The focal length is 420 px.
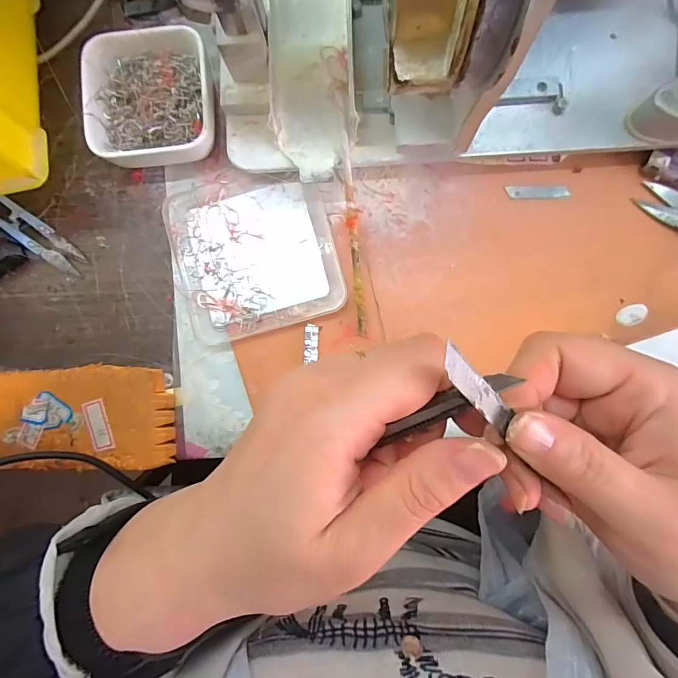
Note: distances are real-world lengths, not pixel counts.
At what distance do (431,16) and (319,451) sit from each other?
0.147 m

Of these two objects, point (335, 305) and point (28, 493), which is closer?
point (335, 305)

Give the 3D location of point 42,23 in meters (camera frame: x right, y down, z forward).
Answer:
(-0.213, -0.226, 0.304)

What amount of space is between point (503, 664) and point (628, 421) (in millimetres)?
123

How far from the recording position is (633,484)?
5.30 inches

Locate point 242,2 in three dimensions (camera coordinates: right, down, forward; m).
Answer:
(-0.043, -0.149, 0.188)

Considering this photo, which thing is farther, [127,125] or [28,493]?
[28,493]

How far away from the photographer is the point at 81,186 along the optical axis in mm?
307

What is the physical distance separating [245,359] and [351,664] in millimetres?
179

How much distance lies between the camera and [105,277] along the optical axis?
0.304m

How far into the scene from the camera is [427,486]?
12.5 cm

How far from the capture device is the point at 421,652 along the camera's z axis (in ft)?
0.635

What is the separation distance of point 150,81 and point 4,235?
0.486 ft

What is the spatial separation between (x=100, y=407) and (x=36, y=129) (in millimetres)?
191

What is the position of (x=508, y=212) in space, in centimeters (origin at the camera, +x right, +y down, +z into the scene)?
(11.3, -8.5, 28.4)

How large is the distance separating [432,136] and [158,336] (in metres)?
0.222

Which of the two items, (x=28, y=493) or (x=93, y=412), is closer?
(x=93, y=412)

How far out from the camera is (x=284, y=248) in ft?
0.954

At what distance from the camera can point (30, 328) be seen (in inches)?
12.04

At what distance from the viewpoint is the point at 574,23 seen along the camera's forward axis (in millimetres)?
269

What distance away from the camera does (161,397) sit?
0.286 meters
